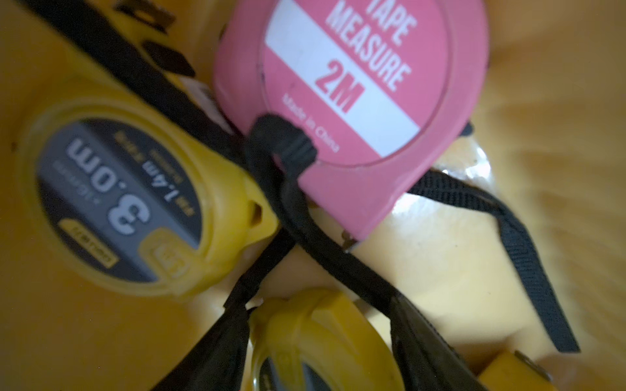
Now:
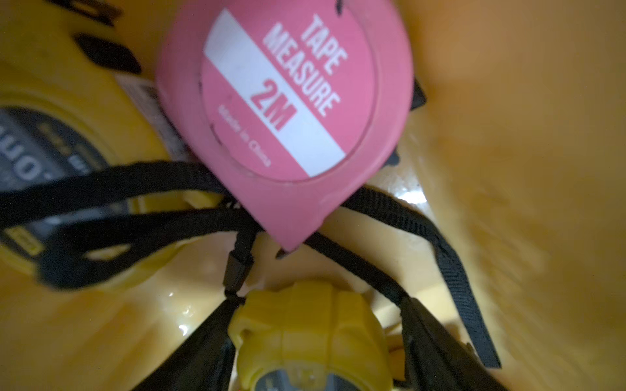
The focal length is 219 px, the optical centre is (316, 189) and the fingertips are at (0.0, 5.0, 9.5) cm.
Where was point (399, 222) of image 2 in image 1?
[459, 200]
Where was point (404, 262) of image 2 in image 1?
[463, 246]
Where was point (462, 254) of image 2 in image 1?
[532, 229]
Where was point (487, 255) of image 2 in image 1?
[565, 224]
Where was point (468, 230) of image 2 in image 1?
[539, 200]
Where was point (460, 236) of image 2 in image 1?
[530, 208]
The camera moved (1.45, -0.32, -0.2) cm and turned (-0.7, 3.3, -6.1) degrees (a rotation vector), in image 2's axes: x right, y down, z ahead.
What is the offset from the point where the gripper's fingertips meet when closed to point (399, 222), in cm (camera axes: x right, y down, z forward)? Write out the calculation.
Match in image 1: (459, 200)
Lens distortion: small
Corrected for the turn = (459, 200) rotated by (0.7, -3.3, 6.1) degrees = (440, 211)
Shift in x = 440 − 399 = 41 px
Pixels from centre = 440 − 316 = 124 px
Depth = (focal length × move right − pixels from centre × move ahead) / shift = (219 × 1.45 − 124 × (-0.2)) / 41 = (317.55 − (-24.8)) / 41 = 342.35 / 41 = 8.4 cm
Right of the camera = (x − centre x) × depth / focal length = (399 − 316) × 8.4 / 219 = 3.2 cm
Down from the camera = (y − centre y) × depth / focal length = (222 − 189) × 8.4 / 219 = 1.3 cm
Offset = (right, down, depth) − fingertips = (3.2, 1.3, 8.4) − (0.0, 5.0, 9.5) = (3.2, -3.7, -1.1) cm
Between the fingers? no
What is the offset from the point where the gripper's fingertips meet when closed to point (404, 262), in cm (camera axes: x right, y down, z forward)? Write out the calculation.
Match in image 1: (463, 246)
Lens distortion: small
Corrected for the turn = (463, 246) rotated by (0.7, -3.3, 6.1) degrees = (439, 255)
Shift in x = 439 − 404 = 35 px
Pixels from centre = 439 − 316 = 123 px
Depth = (focal length × move right − pixels from centre × move ahead) / shift = (219 × 1.45 − 123 × (-0.2)) / 35 = (317.55 − (-24.6)) / 35 = 342.15 / 35 = 9.8 cm
Right of the camera ≈ 3.9 cm
Down from the camera ≈ 3.1 cm
Offset = (right, down, depth) − fingertips = (3.9, 3.1, 9.8) − (0.0, 5.0, 9.5) = (3.9, -1.9, 0.3) cm
Between the fingers? maybe
